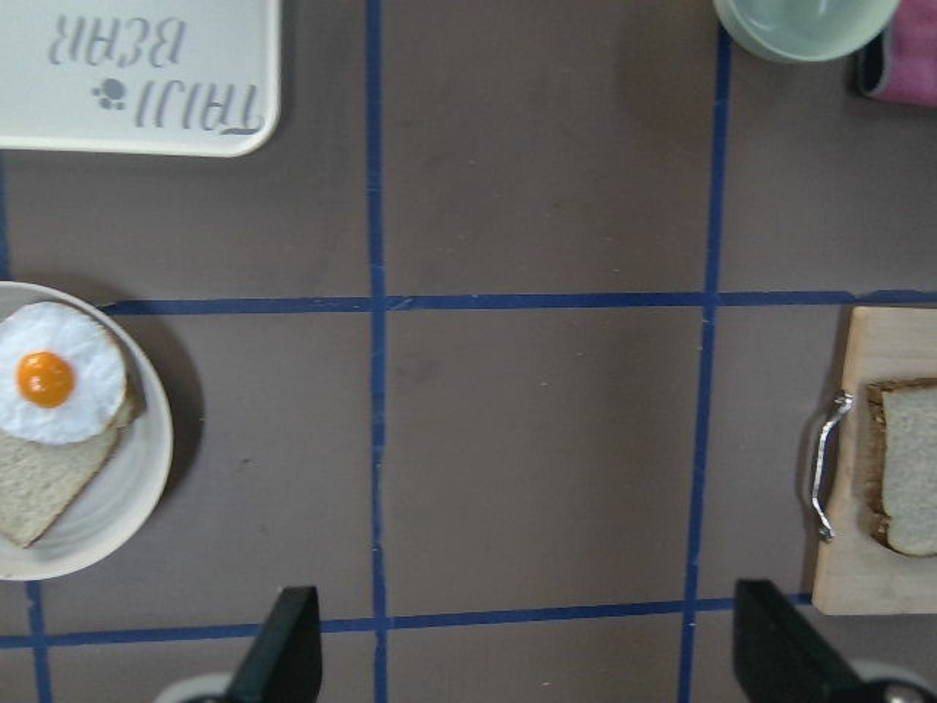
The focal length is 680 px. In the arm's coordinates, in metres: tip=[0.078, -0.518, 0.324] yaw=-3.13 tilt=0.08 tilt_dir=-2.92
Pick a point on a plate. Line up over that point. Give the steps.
Plate: pixel (114, 504)
Spot straight below the gripper: (453, 390)
Offset right in the picture ≈ -0.236 m
Offset up in the picture ≈ -0.071 m
Picture right, in the arm's axes = (cos(yaw), sin(yaw)) = (cos(-3.13), sin(-3.13)) = (-1.000, -0.012)
Picture up, in the arm's axes = (-sin(yaw), cos(yaw)) = (0.012, -1.000)
Move = offset right * picture right + offset up * picture up = -0.236 * (-1.000, -0.012) + (-0.071) * (0.012, -1.000) = (0.235, 0.074) m
Target = tip + move = (0.078, -0.518) + (0.235, 0.074) = (0.313, -0.444) m
Distance to move = sqrt(0.235^2 + 0.074^2) = 0.246 m
Lined up already (within 0.02 m)? 0.246 >= 0.02, so no
